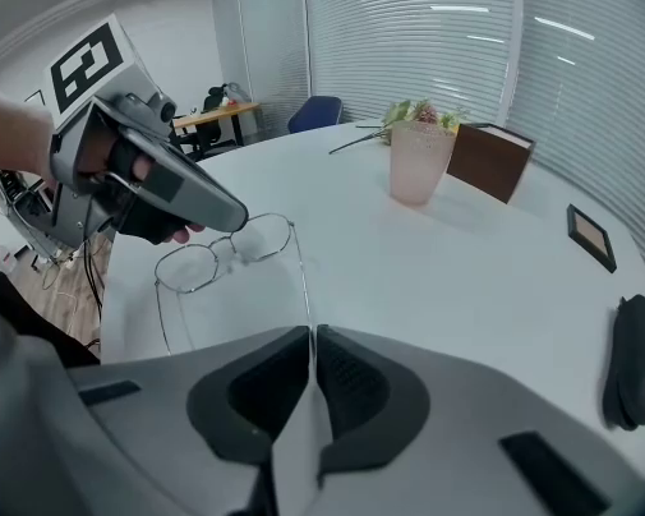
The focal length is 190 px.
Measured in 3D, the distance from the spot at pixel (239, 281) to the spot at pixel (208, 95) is 329 cm.
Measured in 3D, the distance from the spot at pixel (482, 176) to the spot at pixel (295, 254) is 33 cm.
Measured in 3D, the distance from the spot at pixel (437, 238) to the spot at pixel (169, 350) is 28 cm.
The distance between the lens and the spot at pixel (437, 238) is 20 cm.
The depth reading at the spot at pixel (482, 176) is 26 cm.
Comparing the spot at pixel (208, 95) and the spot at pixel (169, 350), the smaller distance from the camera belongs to the spot at pixel (169, 350).
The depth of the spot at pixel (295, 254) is 19 cm.
